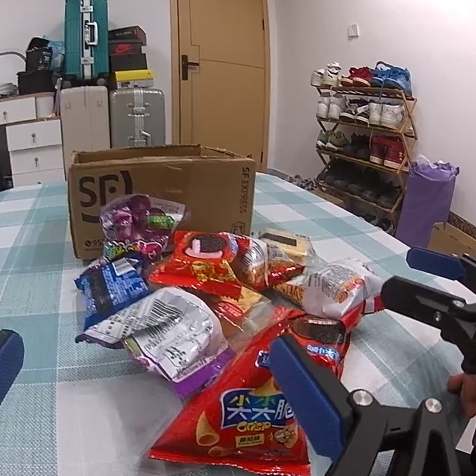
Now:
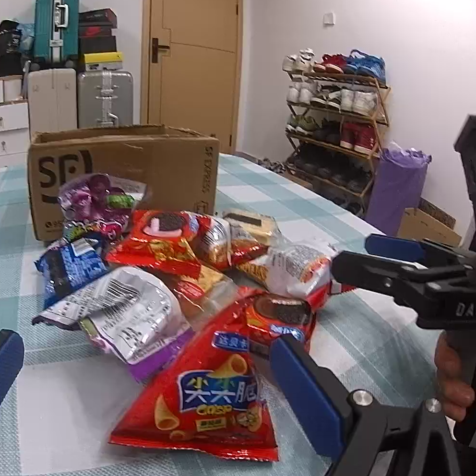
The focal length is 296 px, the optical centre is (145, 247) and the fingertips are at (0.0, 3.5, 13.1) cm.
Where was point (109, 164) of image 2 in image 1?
[149, 185]
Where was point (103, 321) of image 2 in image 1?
[146, 340]
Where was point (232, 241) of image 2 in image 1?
[270, 262]
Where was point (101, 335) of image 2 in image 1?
[145, 353]
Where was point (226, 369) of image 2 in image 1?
[268, 387]
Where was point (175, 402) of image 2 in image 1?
[216, 419]
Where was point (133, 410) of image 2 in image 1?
[173, 426]
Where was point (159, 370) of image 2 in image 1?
[201, 388]
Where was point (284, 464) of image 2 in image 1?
out of view
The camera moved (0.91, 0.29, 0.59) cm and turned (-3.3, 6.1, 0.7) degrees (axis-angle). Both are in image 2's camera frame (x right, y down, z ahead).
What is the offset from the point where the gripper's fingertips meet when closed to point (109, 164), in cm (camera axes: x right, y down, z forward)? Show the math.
Same point in image 1: (149, 185)
Lens distortion: small
With the camera's turn undone = (149, 185) rotated by (3.3, -6.1, -0.7) degrees = (116, 167)
Shift in x = 116 - 109 = 7 px, too small to triangulate
Depth: about 33.5 cm
Right of the camera: about -4.2 cm
Down from the camera: about -9.8 cm
From the fingertips = (right, down, depth) - fingertips = (-4.2, -9.8, 33.5) - (0.0, 3.5, 13.1) = (-4.2, -13.3, 20.4) cm
Between the fingers? no
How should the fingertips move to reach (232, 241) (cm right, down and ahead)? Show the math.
Same point in image 1: (270, 262)
Lens distortion: small
With the camera's turn undone = (270, 262) rotated by (3.3, -6.1, -0.7) degrees = (234, 243)
Shift in x = 234 - 232 = 2 px, too small to triangulate
Depth: about 30.6 cm
Right of the camera: about 9.3 cm
Down from the camera: about -0.7 cm
From the fingertips = (right, down, depth) - fingertips = (9.3, -0.7, 30.6) - (0.0, 3.5, 13.1) = (9.3, -4.2, 17.5) cm
Between the fingers? no
